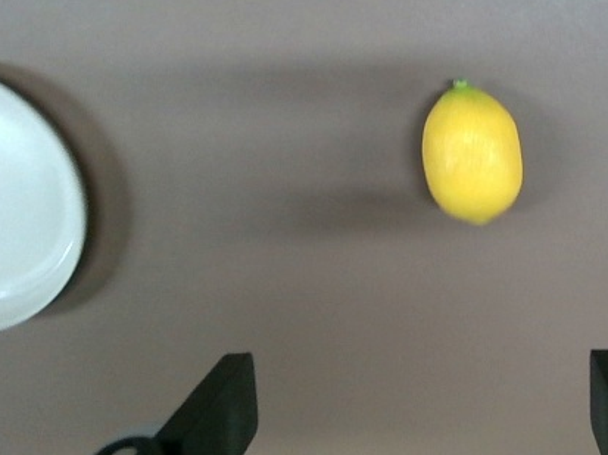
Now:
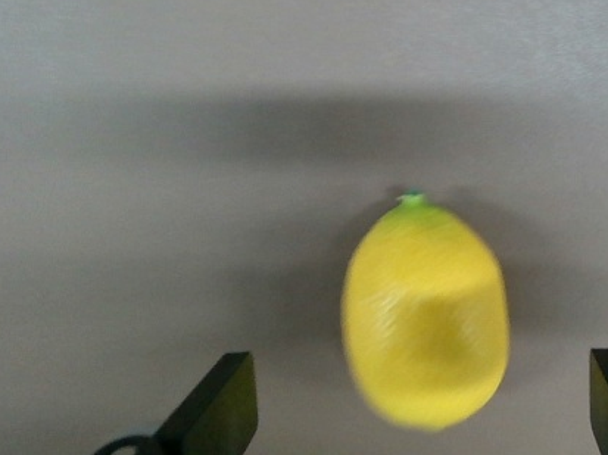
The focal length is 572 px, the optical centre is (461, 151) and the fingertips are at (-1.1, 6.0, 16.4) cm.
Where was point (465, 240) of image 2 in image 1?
[495, 107]
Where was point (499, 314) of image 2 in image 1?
[516, 152]
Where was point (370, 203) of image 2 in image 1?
[433, 91]
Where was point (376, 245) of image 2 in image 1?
[440, 109]
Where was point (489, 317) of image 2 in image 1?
[511, 151]
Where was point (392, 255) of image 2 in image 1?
[450, 115]
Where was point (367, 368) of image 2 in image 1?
[437, 181]
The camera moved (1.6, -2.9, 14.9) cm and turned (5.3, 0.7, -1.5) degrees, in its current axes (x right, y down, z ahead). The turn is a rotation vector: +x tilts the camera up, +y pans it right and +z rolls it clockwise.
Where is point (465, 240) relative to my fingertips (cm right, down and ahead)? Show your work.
Same point in image 1: (495, 107)
Lens distortion: small
Without the rotation = (495, 107) rotated by (-5.3, -0.7, 1.5) degrees = (488, 161)
Parallax in y = 161 - 240 = -79 px
Pixels from centre = 161 - 151 = 10 px
Depth = (focal length * move down - pixels from centre * move ahead) / parallax = (572 * (-2.9) - 10 * 14.9) / (-79) = (-1658.8 - 149) / (-79) = -1807.8 / (-79) = 22.9 cm
Right of the camera = (x - centre x) * depth / focal length = (465 - 461) * 22.9 / 572 = 0.2 cm
Down from the camera = (y - centre y) * depth / focal length = (240 - 151) * 22.9 / 572 = 3.6 cm
Offset = (right, down, depth) - fingertips = (0.2, 3.6, 22.9) - (-1.1, 6.0, 16.4) = (1.3, -2.4, 6.5) cm
Between the fingers? no
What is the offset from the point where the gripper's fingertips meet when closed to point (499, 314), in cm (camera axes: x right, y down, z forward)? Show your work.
Same point in image 1: (516, 152)
Lens distortion: small
Without the rotation = (516, 152) rotated by (-5.3, -0.7, 1.5) degrees = (508, 206)
Parallax in y = 206 - 314 = -108 px
Pixels from centre = 206 - 151 = 55 px
Depth = (focal length * move down - pixels from centre * move ahead) / parallax = (572 * (-2.9) - 55 * 14.9) / (-108) = (-1658.8 - 819.5) / (-108) = -2478.3 / (-108) = 22.9 cm
Right of the camera = (x - centre x) * depth / focal length = (499 - 461) * 22.9 / 572 = 1.5 cm
Down from the camera = (y - centre y) * depth / focal length = (314 - 151) * 22.9 / 572 = 6.5 cm
Offset = (right, down, depth) - fingertips = (1.5, 6.5, 22.9) - (-1.1, 6.0, 16.4) = (2.6, 0.5, 6.5) cm
Between the fingers? no
